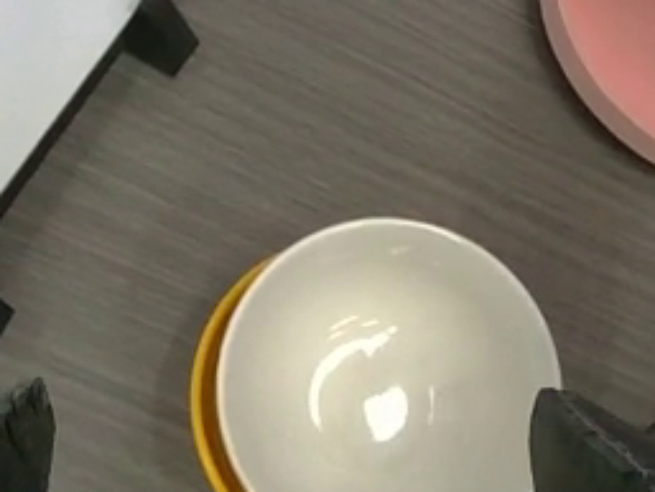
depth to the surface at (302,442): 13.1 in
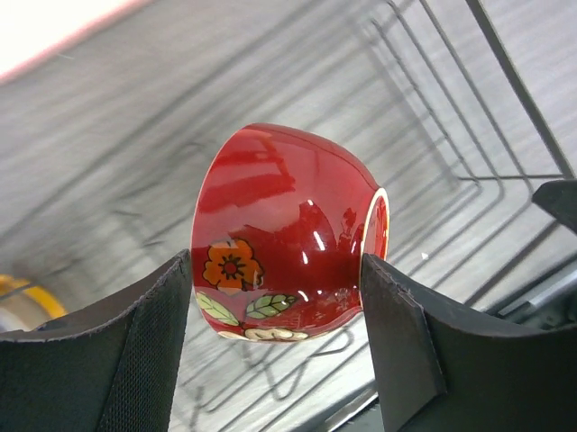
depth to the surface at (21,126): 12.4 in
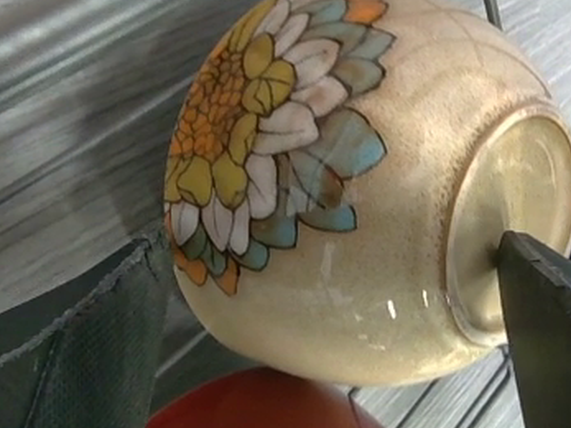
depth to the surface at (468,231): 5.0 in
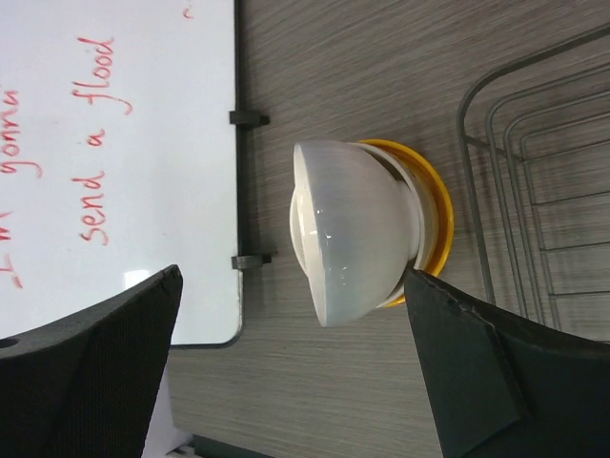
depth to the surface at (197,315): 14.6 in
